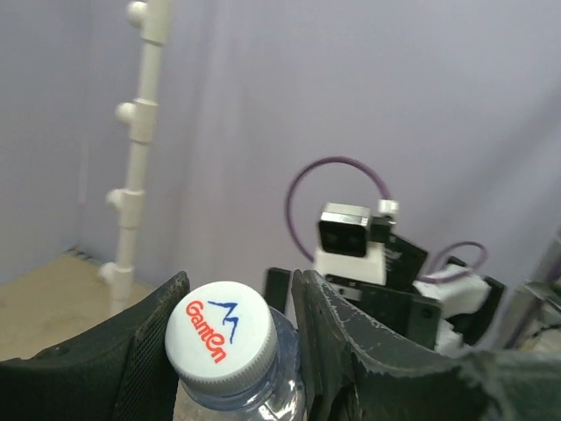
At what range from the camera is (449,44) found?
2.106 feet

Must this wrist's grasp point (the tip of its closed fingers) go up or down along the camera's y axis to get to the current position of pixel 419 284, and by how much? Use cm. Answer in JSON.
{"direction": "down", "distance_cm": 6.8}

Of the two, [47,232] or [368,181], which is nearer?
[368,181]

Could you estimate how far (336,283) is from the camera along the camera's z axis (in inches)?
12.62

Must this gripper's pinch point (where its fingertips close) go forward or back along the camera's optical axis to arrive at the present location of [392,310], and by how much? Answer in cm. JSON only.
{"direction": "forward", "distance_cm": 14.4}

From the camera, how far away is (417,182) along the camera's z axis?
2.379ft

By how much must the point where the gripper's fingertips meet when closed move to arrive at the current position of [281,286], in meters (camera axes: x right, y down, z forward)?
(0.013, 0.036, 0.160)

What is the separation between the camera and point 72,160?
35.71 inches

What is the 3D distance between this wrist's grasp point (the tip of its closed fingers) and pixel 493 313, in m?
0.566

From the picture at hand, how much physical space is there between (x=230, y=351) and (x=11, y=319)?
2.740 feet

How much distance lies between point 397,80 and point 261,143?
0.947 ft

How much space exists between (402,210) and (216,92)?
450mm

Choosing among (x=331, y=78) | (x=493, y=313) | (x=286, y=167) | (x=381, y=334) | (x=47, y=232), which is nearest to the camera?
(x=381, y=334)

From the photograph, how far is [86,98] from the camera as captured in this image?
2.898ft

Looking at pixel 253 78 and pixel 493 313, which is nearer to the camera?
pixel 493 313

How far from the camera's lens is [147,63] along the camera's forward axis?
0.553 meters

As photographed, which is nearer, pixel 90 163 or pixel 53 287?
pixel 53 287

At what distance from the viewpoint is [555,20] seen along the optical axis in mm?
593

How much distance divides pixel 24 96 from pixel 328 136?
612mm

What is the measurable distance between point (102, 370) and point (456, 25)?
734 mm

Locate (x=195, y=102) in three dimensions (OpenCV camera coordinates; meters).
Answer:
(-0.185, -0.233, 0.808)

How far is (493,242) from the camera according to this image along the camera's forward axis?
717 mm

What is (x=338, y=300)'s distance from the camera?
10.9 centimetres

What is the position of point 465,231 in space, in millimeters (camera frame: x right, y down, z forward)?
(352, 41, 725)

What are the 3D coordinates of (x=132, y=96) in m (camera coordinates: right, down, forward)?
(-0.338, -0.261, 0.849)

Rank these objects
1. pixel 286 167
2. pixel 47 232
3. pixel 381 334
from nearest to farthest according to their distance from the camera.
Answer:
pixel 381 334 → pixel 286 167 → pixel 47 232

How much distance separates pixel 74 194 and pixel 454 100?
894mm
